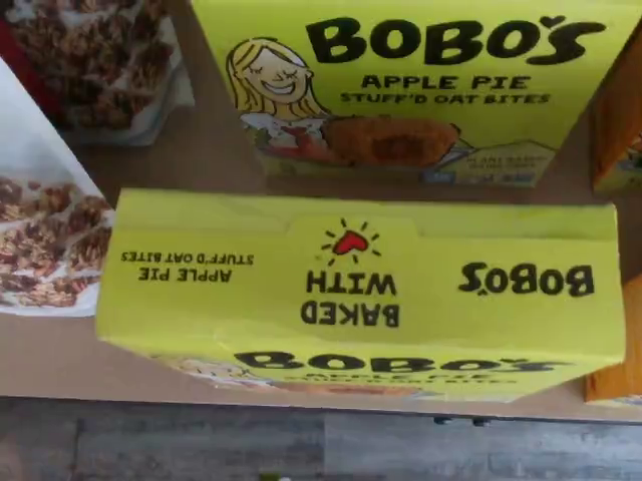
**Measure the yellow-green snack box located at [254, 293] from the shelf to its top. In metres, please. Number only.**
0.155

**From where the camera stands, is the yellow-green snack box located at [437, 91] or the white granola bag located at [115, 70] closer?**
yellow-green snack box

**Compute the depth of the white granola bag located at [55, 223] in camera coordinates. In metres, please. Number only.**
0.258

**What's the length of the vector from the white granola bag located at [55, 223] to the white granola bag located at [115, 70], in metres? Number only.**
0.097

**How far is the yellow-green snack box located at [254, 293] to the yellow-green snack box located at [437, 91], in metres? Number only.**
0.127

